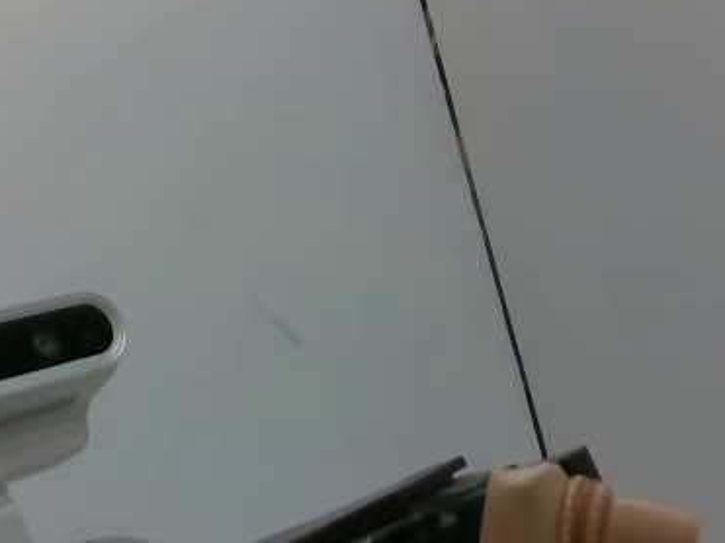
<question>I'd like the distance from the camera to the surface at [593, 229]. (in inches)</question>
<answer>31.2 inches from the camera.</answer>
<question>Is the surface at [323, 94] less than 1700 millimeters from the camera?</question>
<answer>Yes</answer>
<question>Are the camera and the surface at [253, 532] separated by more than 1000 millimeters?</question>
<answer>No</answer>
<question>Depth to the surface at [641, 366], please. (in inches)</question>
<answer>That's 30.2 inches.</answer>
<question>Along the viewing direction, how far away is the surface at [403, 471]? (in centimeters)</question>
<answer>Close to 82.8 centimeters.</answer>
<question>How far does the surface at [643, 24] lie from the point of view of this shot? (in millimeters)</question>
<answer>734 millimeters from the camera.</answer>
